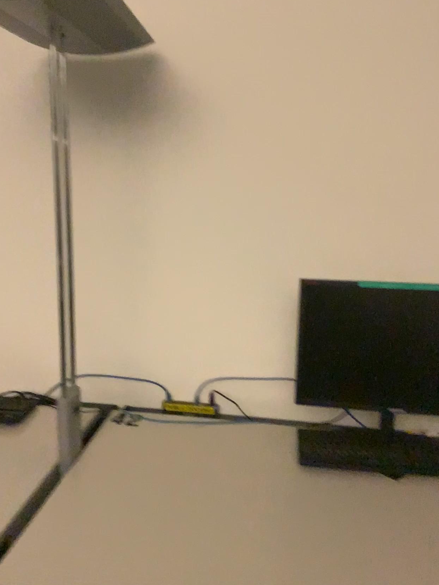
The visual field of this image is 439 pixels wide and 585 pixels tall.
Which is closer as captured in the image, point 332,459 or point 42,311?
point 332,459

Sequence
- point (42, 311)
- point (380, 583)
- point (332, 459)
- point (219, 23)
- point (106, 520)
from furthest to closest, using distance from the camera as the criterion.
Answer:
point (42, 311) > point (219, 23) > point (332, 459) > point (106, 520) > point (380, 583)

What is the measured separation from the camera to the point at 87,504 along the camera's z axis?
1354 mm

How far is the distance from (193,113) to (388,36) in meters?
0.61

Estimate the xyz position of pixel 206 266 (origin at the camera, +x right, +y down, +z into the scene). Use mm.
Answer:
(-44, -86, 1848)

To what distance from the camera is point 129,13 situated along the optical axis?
1636 mm

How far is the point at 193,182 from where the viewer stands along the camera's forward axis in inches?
70.3

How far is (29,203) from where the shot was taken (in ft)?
6.15

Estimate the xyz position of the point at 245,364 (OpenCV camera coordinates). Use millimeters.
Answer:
(89, 242, 1908)

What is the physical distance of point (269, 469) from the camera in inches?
60.0

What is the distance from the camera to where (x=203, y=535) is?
49.4 inches

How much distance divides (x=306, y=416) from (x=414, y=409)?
395 mm

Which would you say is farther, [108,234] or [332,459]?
[108,234]

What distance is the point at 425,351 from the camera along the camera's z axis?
1552 millimetres

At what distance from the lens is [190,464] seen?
154 cm

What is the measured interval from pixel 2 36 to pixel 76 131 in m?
0.37

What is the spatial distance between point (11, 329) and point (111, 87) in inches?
36.1

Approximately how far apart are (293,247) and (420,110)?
55 cm

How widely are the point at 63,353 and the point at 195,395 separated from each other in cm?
52

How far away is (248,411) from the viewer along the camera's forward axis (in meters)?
1.92

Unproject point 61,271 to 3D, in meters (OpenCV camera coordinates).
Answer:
(-0.54, -0.07, 1.90)

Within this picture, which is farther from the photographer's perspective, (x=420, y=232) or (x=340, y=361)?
(x=420, y=232)

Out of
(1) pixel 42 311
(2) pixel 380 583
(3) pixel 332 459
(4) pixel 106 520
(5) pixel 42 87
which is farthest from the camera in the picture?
(1) pixel 42 311
